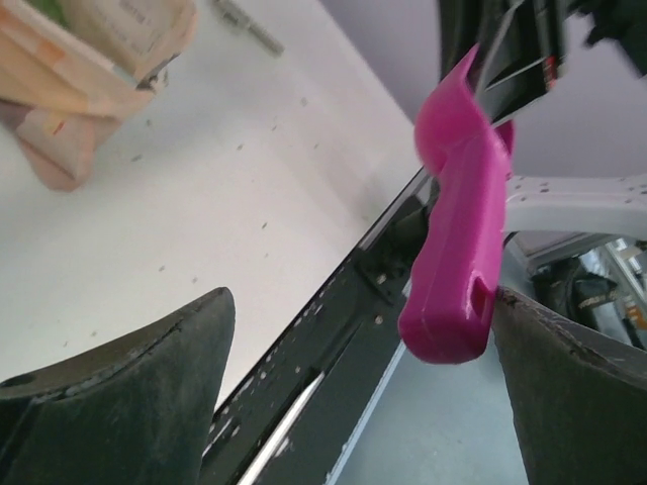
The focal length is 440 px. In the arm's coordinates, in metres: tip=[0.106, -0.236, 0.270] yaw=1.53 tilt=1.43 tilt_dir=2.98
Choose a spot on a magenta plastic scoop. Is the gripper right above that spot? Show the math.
Magenta plastic scoop: at (463, 147)
Spot straight below the gripper: (361, 296)
Offset right in the picture ≈ 0.038 m
Offset up in the picture ≈ 0.073 m
Picture right, in the arm's axes = (cos(yaw), sin(yaw)) = (cos(1.53), sin(1.53)) = (0.041, 0.999)
Picture up, in the arm's axes = (-sin(yaw), cos(yaw)) = (-0.999, 0.041)
Move = offset right * picture right + offset up * picture up = 0.038 * (0.041, 0.999) + 0.073 * (-0.999, 0.041) = (-0.071, 0.041) m
New position = tip + move = (0.106, -0.236) + (-0.071, 0.041) = (0.035, -0.195) m
Length of the move = sqrt((-0.071)^2 + 0.041^2) = 0.082 m
Lined up (within 0.02 m)? 0.082 >= 0.02, so no
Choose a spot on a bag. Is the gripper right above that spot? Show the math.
Bag: at (62, 81)
Spot straight below the gripper: (361, 296)
Offset right in the picture ≈ -0.116 m
Offset up in the picture ≈ 0.199 m
Picture right, in the arm's axes = (cos(yaw), sin(yaw)) = (cos(1.53), sin(1.53)) = (0.041, 0.999)
Picture up, in the arm's axes = (-sin(yaw), cos(yaw)) = (-0.999, 0.041)
Move = offset right * picture right + offset up * picture up = -0.116 * (0.041, 0.999) + 0.199 * (-0.999, 0.041) = (-0.204, -0.108) m
New position = tip + move = (0.106, -0.236) + (-0.204, -0.108) = (-0.098, -0.344) m
Length of the move = sqrt((-0.204)^2 + (-0.108)^2) = 0.231 m
Lined up (within 0.02 m)? 0.231 >= 0.02, so no
